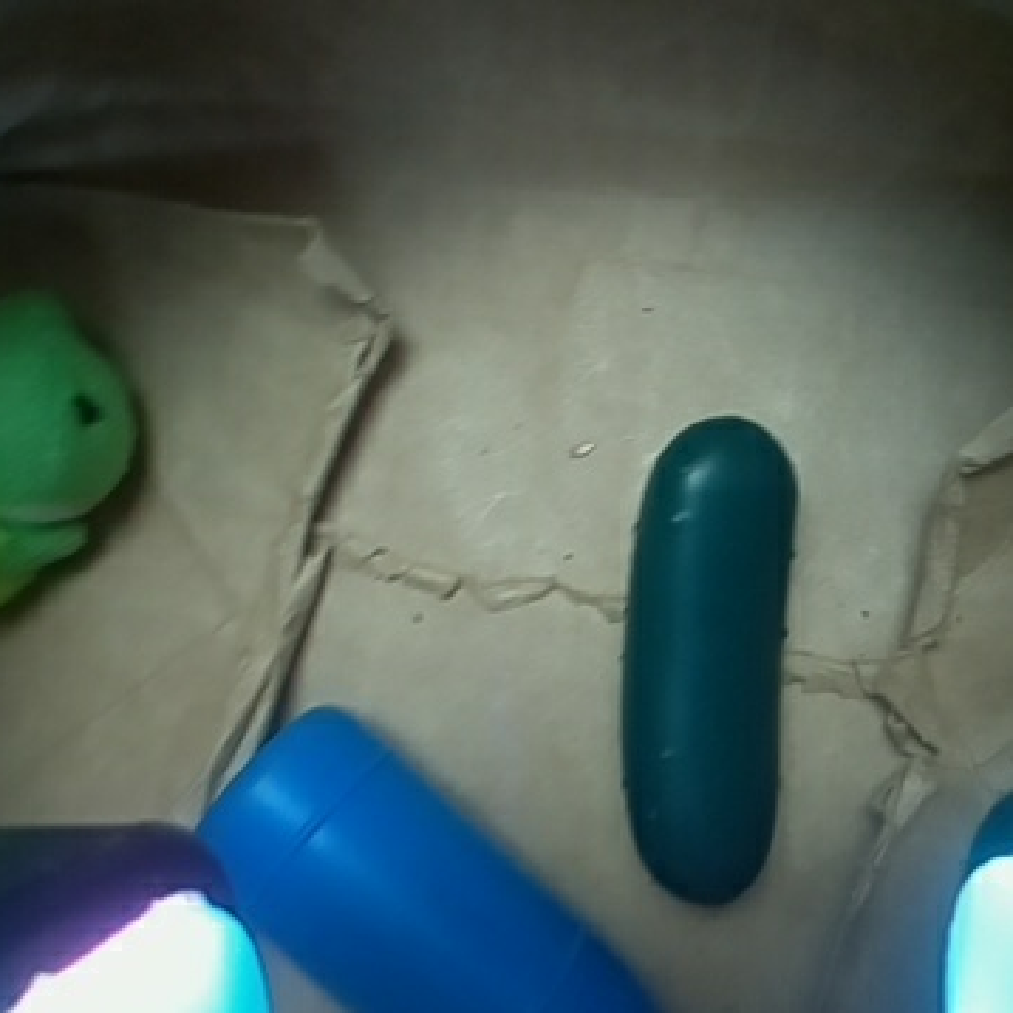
Q1. Sweeping across the image from its left edge, which of the pickle at (708, 657) or the blue bottle at (454, 994) would the gripper draw level with first?
A1. the blue bottle

Q2. Which side of the blue bottle at (454, 994) needs a block so the pickle at (708, 657) can't slide sideways into it, left or right, from the camera's view?
A2. right

